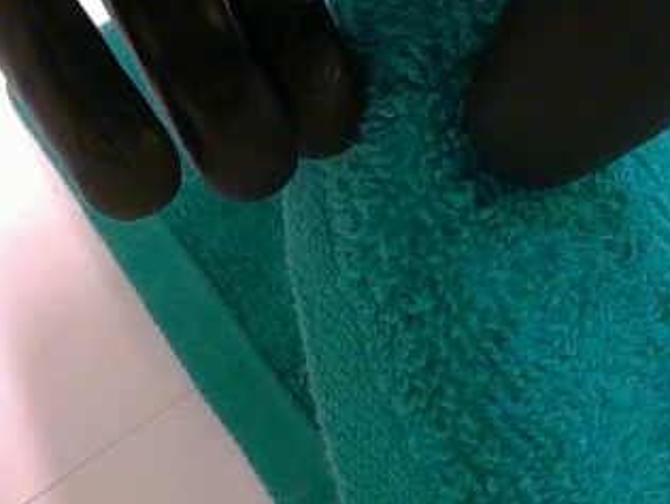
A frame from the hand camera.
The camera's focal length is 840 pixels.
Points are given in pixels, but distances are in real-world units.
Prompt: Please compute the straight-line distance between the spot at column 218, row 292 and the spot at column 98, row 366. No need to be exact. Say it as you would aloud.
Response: four centimetres

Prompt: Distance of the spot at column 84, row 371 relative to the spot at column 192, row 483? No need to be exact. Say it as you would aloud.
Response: four centimetres

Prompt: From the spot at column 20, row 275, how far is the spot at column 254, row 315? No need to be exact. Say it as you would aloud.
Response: eight centimetres

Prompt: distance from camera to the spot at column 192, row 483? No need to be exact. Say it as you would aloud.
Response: nineteen centimetres

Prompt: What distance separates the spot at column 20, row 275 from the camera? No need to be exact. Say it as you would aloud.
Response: twenty-four centimetres

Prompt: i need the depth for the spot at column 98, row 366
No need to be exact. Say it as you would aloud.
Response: twenty-two centimetres

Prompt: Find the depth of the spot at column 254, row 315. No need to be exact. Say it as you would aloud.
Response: twenty-one centimetres

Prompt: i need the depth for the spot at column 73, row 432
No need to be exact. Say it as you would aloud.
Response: twenty-one centimetres

